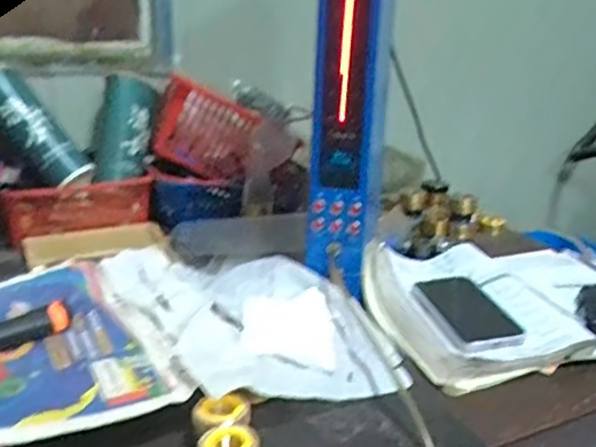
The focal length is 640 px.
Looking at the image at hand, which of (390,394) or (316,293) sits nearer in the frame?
(390,394)

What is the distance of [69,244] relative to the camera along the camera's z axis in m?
0.836

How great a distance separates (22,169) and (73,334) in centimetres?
35.6

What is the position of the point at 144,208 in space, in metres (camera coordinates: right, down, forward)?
(-0.212, -0.021, 0.892)

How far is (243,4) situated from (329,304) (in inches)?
28.21

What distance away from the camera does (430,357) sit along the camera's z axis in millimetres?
614

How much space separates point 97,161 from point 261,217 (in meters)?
0.249

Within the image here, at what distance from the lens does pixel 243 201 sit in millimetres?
898

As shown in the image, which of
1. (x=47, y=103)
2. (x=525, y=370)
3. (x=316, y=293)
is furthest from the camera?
(x=47, y=103)

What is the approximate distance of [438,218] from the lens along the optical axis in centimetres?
96.1

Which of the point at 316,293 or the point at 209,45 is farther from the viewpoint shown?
the point at 209,45

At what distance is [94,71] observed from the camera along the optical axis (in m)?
0.890

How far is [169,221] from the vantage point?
3.056ft

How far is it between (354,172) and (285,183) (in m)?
0.319

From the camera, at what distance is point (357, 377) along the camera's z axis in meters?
0.568

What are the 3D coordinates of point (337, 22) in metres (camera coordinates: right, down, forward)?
(0.039, -0.196, 0.618)

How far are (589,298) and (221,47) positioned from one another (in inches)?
33.07

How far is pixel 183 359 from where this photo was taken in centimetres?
54.3

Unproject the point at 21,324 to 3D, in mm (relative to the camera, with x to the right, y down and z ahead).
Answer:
(-249, 92, 583)

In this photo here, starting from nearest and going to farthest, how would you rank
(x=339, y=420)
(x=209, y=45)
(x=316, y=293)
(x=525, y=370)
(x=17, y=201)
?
1. (x=339, y=420)
2. (x=525, y=370)
3. (x=316, y=293)
4. (x=17, y=201)
5. (x=209, y=45)

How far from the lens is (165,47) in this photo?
3.130ft

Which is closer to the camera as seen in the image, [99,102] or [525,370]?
[525,370]

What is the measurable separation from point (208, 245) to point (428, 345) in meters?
0.346
